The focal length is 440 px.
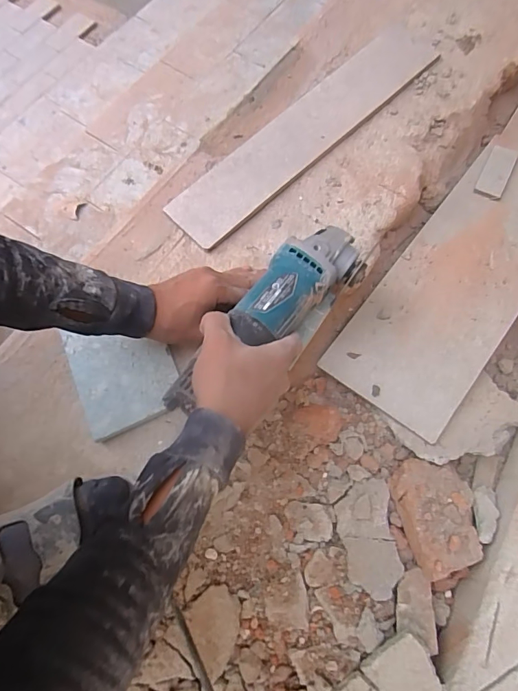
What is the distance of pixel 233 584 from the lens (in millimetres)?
462

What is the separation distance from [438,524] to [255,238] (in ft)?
1.21

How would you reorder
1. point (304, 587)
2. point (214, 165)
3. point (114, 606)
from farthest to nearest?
point (214, 165) → point (304, 587) → point (114, 606)

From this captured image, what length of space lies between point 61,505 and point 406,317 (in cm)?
40.4

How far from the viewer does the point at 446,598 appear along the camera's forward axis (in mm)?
443

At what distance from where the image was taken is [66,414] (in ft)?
1.58

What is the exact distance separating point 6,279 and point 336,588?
402 mm

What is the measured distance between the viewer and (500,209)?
54.8 cm

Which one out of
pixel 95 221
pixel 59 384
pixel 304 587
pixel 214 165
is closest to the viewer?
pixel 304 587

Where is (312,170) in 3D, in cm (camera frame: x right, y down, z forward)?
(6.9, -21.8, 54.4)

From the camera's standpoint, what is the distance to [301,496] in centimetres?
48.6

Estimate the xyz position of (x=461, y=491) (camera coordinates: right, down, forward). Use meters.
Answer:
(0.208, 0.150, 0.436)

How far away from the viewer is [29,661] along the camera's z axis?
0.774 ft

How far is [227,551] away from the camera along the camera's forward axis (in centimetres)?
47.7

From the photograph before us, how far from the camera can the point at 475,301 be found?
19.97 inches

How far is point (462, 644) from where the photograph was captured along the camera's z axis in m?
0.39

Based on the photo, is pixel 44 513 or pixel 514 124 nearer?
pixel 44 513

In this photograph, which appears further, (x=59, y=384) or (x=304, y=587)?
(x=59, y=384)

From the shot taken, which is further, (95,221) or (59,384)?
(95,221)

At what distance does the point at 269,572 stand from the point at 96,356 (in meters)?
0.29

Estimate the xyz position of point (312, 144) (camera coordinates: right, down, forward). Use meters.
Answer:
(0.069, -0.253, 0.550)

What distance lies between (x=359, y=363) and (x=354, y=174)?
9.41 inches

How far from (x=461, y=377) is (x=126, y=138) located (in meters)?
0.68
